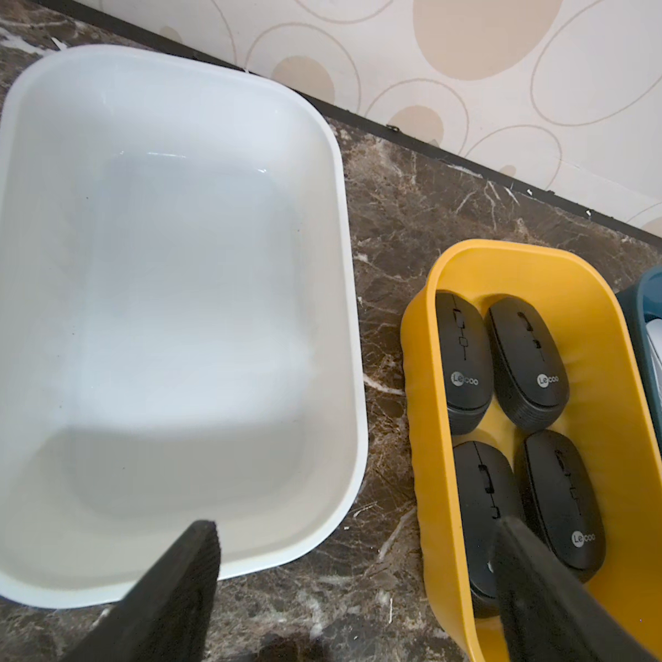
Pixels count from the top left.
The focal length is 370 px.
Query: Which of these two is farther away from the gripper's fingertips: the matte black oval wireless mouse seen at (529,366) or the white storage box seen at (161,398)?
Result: The matte black oval wireless mouse.
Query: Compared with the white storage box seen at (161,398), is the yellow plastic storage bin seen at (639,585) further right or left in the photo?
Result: Right.
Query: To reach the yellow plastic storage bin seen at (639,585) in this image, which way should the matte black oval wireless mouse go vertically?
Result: Down.
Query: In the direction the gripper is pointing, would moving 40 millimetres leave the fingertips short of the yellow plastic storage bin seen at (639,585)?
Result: Yes.
